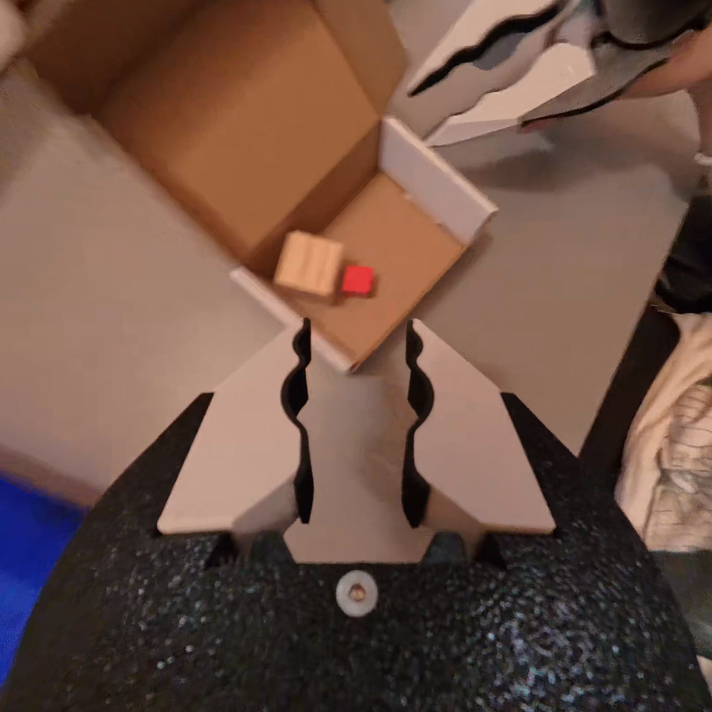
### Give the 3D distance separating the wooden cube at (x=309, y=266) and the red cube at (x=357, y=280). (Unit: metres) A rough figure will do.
0.04 m

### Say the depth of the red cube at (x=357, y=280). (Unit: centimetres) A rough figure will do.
26 cm

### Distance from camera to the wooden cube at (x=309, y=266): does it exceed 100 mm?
yes

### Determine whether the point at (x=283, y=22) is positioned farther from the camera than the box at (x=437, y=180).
no

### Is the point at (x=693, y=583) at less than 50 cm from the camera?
yes

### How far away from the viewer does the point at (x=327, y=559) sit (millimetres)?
266 mm

